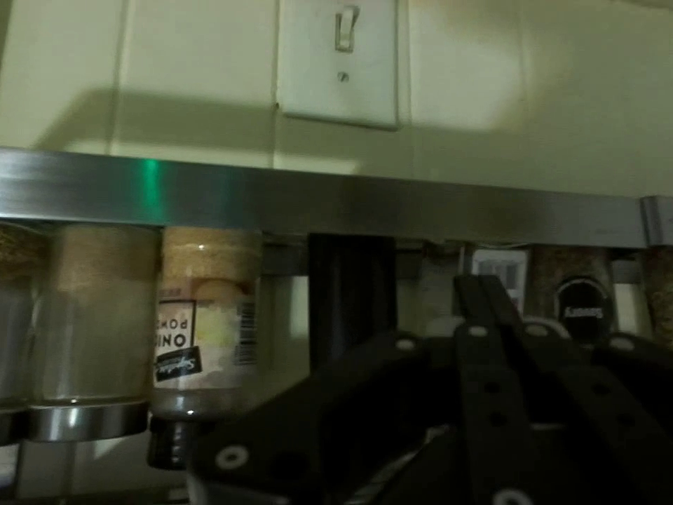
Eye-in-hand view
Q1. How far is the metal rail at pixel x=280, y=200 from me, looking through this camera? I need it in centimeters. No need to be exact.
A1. Roughly 20cm from the viewpoint.

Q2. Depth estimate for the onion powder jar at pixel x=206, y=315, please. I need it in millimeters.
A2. Looks like 217mm.

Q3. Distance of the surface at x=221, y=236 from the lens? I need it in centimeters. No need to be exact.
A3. I'd estimate 23cm.

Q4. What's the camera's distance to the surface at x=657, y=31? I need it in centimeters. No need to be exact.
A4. Its depth is about 38cm.

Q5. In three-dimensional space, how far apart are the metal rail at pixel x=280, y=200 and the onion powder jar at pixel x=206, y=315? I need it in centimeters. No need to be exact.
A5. Best guess: 6cm.

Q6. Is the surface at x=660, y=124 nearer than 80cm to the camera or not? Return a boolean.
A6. true

